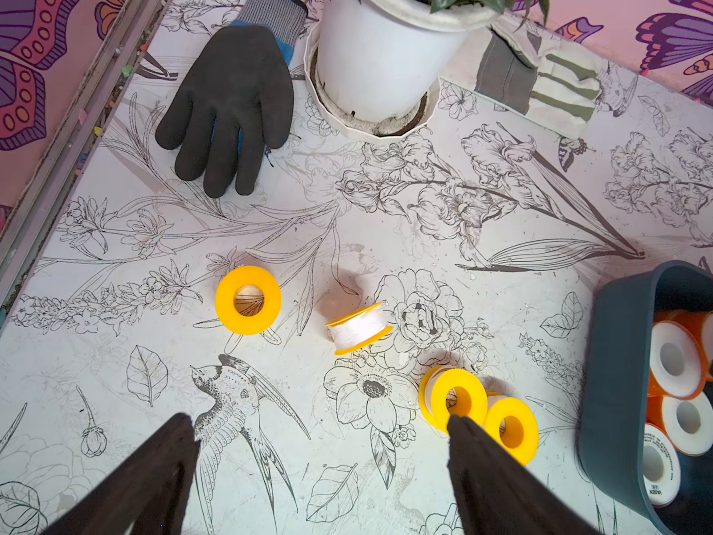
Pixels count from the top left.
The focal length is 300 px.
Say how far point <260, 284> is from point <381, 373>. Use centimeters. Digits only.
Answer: 14.7
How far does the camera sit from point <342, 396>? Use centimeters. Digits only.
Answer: 29.4
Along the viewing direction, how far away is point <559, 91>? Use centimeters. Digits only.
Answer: 43.5
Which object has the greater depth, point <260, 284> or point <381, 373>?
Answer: point <381, 373>
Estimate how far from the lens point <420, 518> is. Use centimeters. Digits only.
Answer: 29.4
